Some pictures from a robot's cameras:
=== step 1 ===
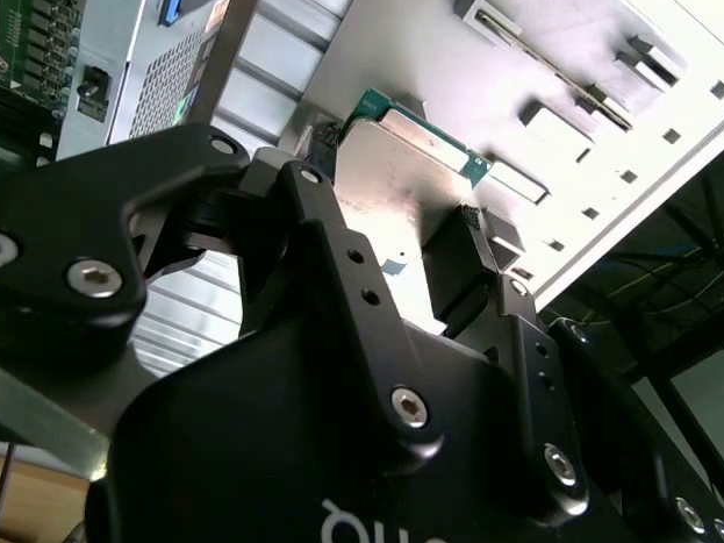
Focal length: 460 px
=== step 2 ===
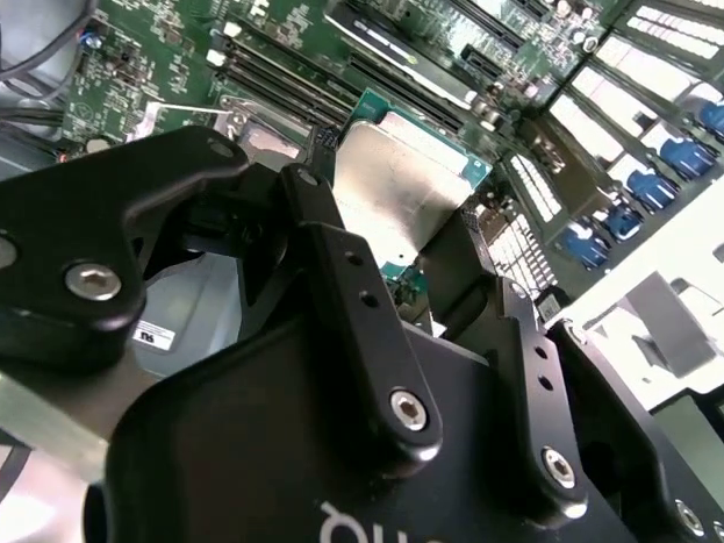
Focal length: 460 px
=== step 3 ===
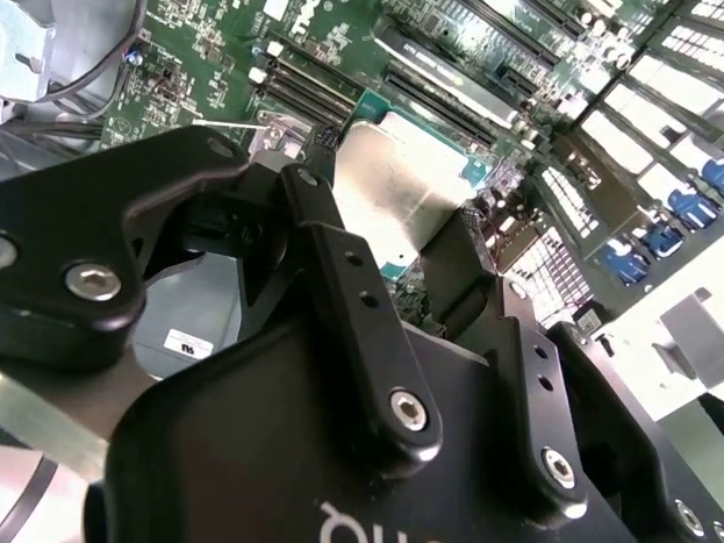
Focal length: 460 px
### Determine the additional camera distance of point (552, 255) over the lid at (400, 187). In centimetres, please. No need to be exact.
26

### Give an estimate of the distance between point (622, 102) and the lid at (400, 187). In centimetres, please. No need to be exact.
23

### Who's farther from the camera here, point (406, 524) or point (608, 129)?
point (608, 129)

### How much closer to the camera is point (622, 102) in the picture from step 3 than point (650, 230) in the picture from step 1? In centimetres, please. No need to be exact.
104

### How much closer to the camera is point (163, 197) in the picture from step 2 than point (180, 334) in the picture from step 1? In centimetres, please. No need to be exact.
40

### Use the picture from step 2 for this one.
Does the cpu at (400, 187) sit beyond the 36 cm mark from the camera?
No

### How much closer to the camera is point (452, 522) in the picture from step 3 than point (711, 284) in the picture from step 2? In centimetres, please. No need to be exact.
36

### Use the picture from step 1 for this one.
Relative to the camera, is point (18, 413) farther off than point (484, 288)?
No

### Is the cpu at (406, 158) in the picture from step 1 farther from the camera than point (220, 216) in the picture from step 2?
Yes

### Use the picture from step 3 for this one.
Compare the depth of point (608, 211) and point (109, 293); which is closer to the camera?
point (109, 293)

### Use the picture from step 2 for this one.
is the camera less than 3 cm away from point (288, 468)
No

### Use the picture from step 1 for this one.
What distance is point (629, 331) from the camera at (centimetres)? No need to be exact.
148

